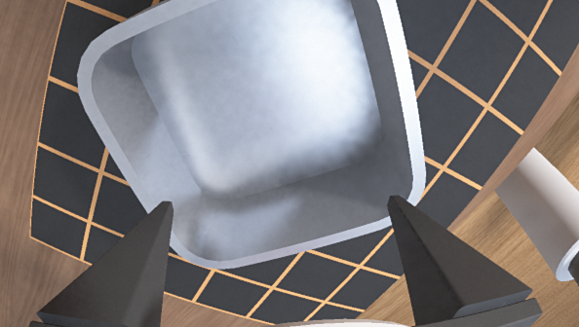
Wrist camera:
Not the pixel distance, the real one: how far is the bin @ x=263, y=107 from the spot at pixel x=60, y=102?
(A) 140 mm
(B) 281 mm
(A)
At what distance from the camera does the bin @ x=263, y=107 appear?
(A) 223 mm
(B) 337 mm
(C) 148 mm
(A)
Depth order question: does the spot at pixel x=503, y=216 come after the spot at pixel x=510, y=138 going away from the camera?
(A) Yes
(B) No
(A)
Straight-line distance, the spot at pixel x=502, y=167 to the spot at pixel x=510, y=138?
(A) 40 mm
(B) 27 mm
(B)
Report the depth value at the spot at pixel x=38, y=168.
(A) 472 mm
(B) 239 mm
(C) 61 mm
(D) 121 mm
(B)
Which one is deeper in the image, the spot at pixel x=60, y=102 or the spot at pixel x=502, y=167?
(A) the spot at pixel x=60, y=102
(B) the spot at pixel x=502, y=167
(B)
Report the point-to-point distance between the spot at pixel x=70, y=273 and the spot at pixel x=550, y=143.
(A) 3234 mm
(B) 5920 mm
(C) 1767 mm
(C)
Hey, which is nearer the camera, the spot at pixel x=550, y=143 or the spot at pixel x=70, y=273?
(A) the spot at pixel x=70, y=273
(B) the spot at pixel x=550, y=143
(A)
